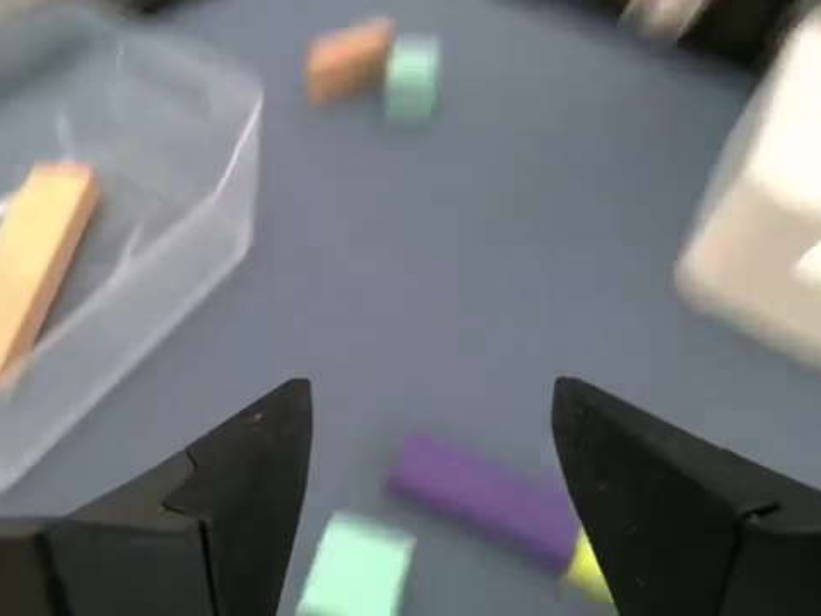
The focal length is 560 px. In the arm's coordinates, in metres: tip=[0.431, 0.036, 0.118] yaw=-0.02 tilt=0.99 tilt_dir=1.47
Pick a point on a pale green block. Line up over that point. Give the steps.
Pale green block: pixel (363, 555)
Where the gripper would land: (370, 549)
Offset right in the image: about -0.003 m
Offset up in the image: about -0.002 m
Image right, in the arm's axes = (cos(yaw), sin(yaw)) = (cos(-0.02), sin(-0.02)) = (1.000, -0.020)
Image up, in the arm's axes = (-sin(yaw), cos(yaw)) = (0.020, 1.000)
Move = offset right * image right + offset up * image up = -0.003 * (1.000, -0.020) + (-0.002) * (0.020, 1.000) = (-0.003, -0.002) m
New position = tip + move = (0.431, 0.036) + (-0.003, -0.002) = (0.428, 0.034) m
Distance to move = sqrt((-0.003)^2 + (-0.002)^2) = 0.004 m
Lined up before the move (within 0.02 m)? 0.004 < 0.02, so yes
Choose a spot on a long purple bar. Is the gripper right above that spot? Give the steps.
Long purple bar: pixel (522, 512)
Where the gripper would land: (370, 549)
Offset right in the image: about 0.057 m
Offset up in the image: about 0.014 m
Image right, in the arm's axes = (cos(yaw), sin(yaw)) = (cos(-0.02), sin(-0.02)) = (1.000, -0.020)
Image up, in the arm's axes = (-sin(yaw), cos(yaw)) = (0.020, 1.000)
Move = offset right * image right + offset up * image up = 0.057 * (1.000, -0.020) + 0.014 * (0.020, 1.000) = (0.057, 0.013) m
New position = tip + move = (0.431, 0.036) + (0.057, 0.013) = (0.488, 0.049) m
Distance to move = sqrt(0.057^2 + 0.013^2) = 0.058 m
Lined up (within 0.02 m)? 0.058 >= 0.02, so no
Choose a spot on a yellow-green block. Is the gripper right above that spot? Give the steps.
Yellow-green block: pixel (584, 574)
Where the gripper would land: (370, 549)
Offset right in the image: about 0.080 m
Offset up in the image: about -0.005 m
Image right, in the arm's axes = (cos(yaw), sin(yaw)) = (cos(-0.02), sin(-0.02)) = (1.000, -0.020)
Image up, in the arm's axes = (-sin(yaw), cos(yaw)) = (0.020, 1.000)
Move = offset right * image right + offset up * image up = 0.080 * (1.000, -0.020) + (-0.005) * (0.020, 1.000) = (0.080, -0.007) m
New position = tip + move = (0.431, 0.036) + (0.080, -0.007) = (0.511, 0.029) m
Distance to move = sqrt(0.080^2 + (-0.007)^2) = 0.080 m
Lined up (within 0.02 m)? 0.080 >= 0.02, so no
